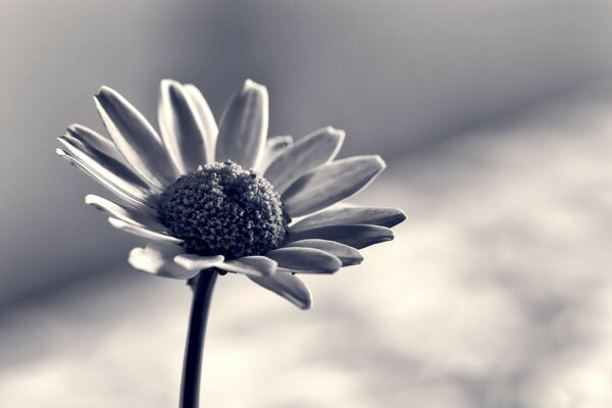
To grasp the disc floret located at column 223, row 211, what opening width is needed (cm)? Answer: The disc floret located at column 223, row 211: about 1.5 centimeters.
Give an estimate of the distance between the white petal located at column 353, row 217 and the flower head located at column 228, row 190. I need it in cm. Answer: 1.5 centimeters or so.
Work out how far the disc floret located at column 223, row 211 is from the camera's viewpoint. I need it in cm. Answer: I'd estimate 16.6 centimeters.
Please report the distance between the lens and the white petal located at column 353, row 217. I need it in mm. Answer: Close to 166 millimeters.
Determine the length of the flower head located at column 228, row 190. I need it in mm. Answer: Roughly 41 millimeters.
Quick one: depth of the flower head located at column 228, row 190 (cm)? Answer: Around 16.8 centimeters.
